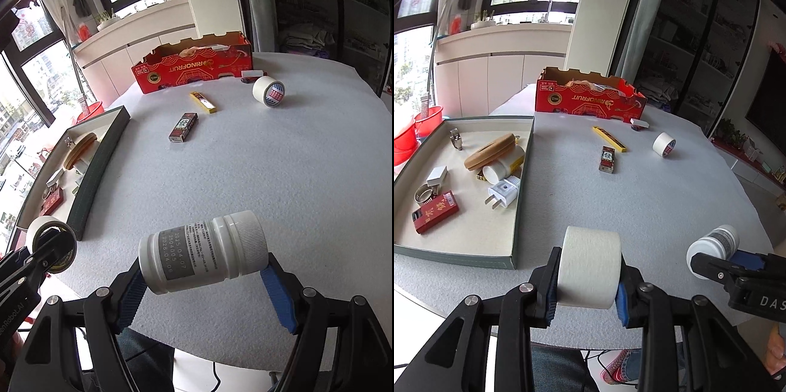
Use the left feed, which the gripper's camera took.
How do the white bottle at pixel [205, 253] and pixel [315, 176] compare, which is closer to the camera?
The white bottle at pixel [205, 253], it seems.
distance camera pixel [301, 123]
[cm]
Pixel [301, 123] sits about 24.9cm away.
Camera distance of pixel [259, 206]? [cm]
Looks like 19.4cm.
